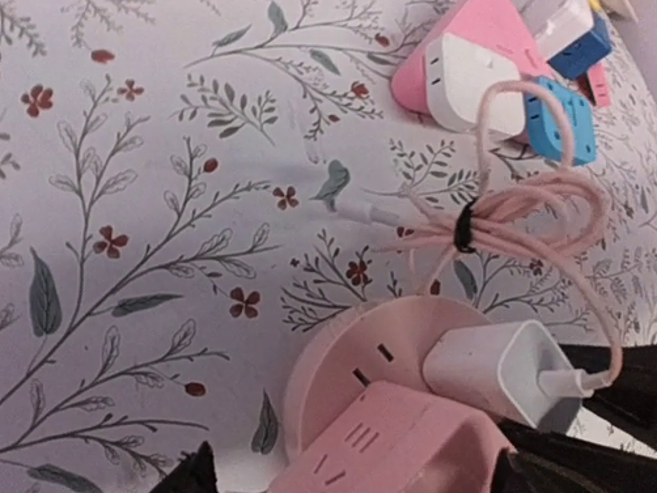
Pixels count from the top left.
depth reading for the pink socket at [377, 487]: 9.7 cm
camera depth of the point at [199, 335]: 17.5 cm
Euclidean distance the pink socket at [377, 487] to the point at [217, 370]: 9.6 cm
camera proximity the point at [199, 327] vs the point at [549, 186]: The point at [549, 186]
